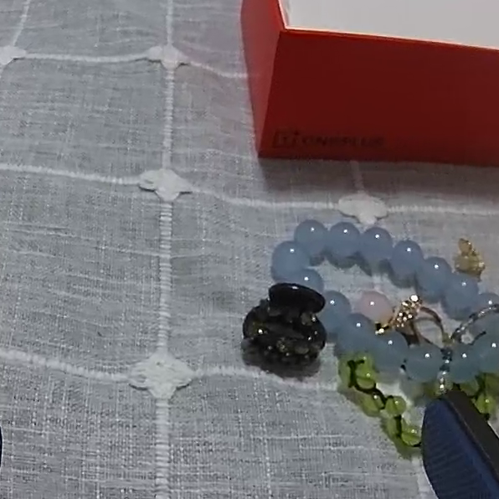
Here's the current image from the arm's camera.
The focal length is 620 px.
Depth-wise, the red box @ (332,91) or the black brooch @ (281,333): which comes first?
=> black brooch
How broad is the black brooch @ (281,333)? Measure in cm. No need to be exact. Leave out the unit.
=> 2
Please estimate how far the black brooch @ (281,333) lies from the red box @ (332,91). Measure in cm. No need to be exact. Leave out the unit.
=> 8
